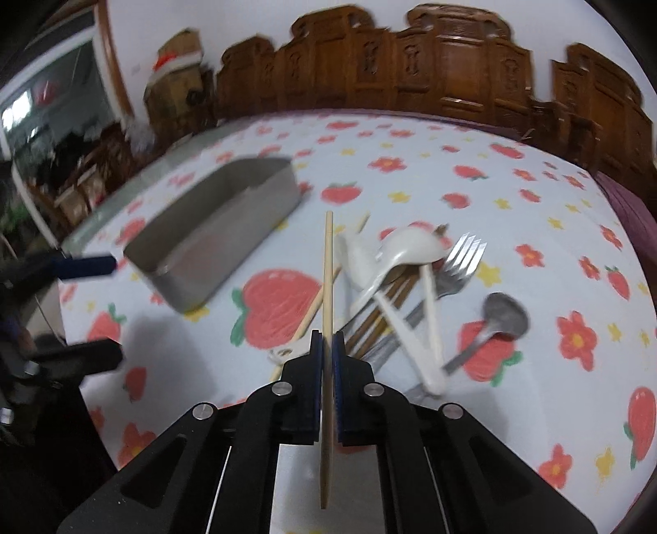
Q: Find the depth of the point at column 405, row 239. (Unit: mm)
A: Roughly 199 mm.
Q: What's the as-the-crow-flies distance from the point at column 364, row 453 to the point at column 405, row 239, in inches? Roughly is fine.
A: About 6 in, straight-line.
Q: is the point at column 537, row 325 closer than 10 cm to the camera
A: No
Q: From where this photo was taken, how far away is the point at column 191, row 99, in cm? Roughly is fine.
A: Depth: 131 cm.
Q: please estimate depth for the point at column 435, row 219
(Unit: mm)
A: 247 mm.
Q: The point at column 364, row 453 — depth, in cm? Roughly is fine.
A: Maybe 12 cm.
